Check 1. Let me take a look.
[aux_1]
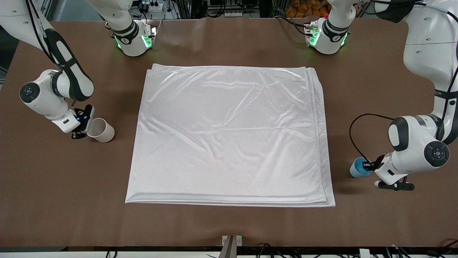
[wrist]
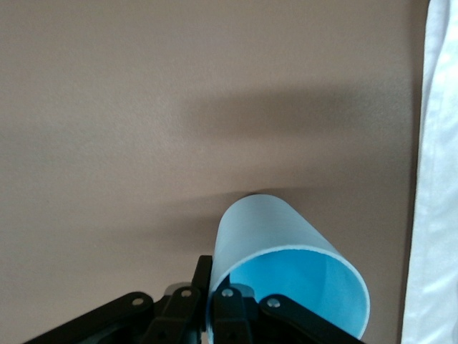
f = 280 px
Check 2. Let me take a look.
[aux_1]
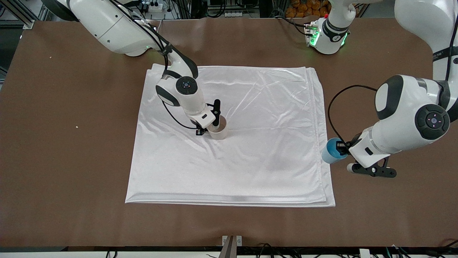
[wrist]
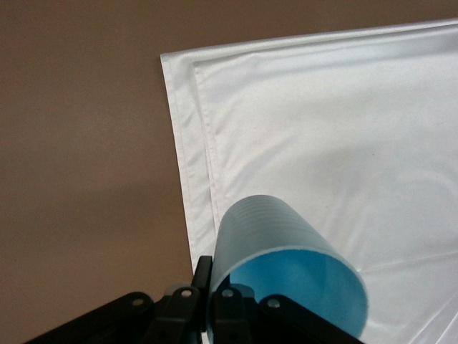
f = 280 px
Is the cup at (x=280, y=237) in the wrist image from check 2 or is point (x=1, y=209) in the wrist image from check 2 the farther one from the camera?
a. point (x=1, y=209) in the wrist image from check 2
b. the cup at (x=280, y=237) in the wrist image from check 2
a
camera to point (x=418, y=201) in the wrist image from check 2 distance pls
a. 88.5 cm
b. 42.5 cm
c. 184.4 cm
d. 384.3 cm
b
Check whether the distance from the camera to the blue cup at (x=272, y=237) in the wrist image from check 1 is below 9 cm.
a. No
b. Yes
a
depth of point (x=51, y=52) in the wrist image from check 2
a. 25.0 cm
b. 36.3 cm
b
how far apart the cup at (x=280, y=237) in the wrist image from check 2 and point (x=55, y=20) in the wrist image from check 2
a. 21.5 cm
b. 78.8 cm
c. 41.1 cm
c
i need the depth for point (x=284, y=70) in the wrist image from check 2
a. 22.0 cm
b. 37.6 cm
b
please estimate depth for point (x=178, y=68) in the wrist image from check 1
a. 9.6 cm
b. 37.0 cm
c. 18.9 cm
c
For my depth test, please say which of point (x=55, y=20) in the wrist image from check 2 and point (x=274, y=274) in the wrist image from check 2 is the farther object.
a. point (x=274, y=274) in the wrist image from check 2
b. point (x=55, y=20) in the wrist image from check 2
b
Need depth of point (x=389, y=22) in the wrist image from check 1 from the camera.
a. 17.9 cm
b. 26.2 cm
a
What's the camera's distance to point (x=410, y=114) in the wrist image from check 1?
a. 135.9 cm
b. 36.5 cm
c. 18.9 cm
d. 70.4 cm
c
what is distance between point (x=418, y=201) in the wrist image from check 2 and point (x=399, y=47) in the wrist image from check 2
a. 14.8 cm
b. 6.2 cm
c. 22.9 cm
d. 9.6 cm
c
